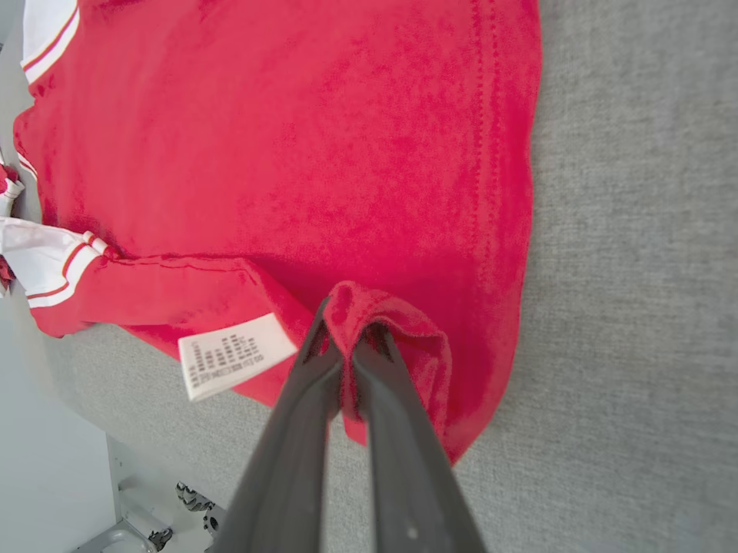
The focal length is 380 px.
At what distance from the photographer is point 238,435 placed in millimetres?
215

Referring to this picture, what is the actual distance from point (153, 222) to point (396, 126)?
160 millimetres

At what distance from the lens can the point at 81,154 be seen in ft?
0.873

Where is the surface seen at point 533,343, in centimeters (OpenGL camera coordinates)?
(5.3, -2.2, -12.8)

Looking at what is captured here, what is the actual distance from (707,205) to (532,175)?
0.044 meters

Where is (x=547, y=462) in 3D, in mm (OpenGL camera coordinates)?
(59, -62, -131)

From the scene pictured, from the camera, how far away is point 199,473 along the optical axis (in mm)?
243

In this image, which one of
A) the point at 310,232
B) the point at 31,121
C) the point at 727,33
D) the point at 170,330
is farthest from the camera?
the point at 31,121

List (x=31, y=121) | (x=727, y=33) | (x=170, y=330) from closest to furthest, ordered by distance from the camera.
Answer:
(x=727, y=33)
(x=170, y=330)
(x=31, y=121)

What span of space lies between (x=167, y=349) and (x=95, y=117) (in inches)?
7.03

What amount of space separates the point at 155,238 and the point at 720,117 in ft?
0.808

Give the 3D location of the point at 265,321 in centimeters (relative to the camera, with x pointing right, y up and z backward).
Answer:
(-4.0, -1.7, -14.4)

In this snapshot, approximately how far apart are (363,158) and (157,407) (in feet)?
0.798

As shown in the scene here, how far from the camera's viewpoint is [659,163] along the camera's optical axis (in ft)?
0.352

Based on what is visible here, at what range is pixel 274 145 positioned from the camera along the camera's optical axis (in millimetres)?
163

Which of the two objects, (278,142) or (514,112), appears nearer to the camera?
(514,112)

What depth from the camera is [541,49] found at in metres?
0.118

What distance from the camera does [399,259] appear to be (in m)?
0.144

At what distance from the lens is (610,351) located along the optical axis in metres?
0.118

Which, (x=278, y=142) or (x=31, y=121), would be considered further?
(x=31, y=121)

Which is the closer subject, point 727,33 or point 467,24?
point 727,33

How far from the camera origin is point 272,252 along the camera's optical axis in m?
0.170

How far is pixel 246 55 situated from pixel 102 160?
15.3 centimetres
